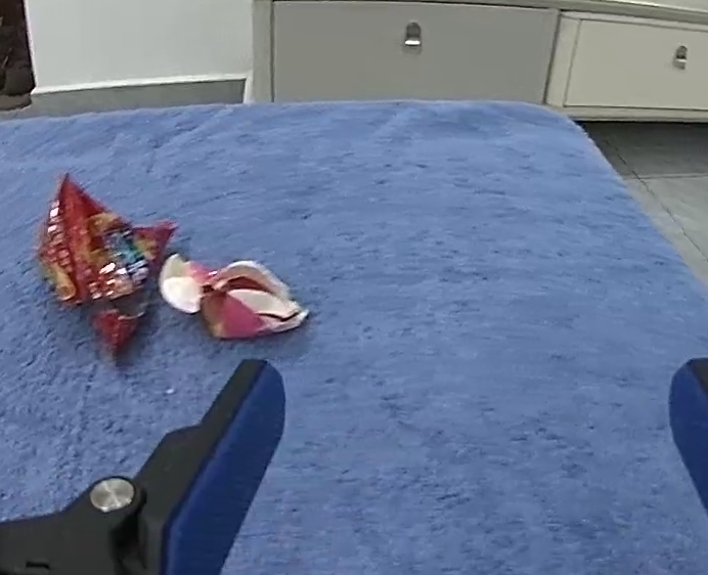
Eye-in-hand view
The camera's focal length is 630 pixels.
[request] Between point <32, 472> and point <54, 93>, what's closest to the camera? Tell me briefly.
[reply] Measured from the camera, the closer of point <32, 472> and point <54, 93> is point <32, 472>.
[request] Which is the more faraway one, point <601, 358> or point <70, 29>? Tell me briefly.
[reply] Of point <601, 358> and point <70, 29>, the one with the larger depth is point <70, 29>.
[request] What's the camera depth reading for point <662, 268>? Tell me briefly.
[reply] The z-distance from the camera to point <662, 268> is 13.9 in.
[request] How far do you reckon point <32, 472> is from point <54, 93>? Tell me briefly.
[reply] A string stretched from point <32, 472> to point <54, 93> would measure 58.7 in.
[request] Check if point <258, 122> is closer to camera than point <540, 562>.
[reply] no
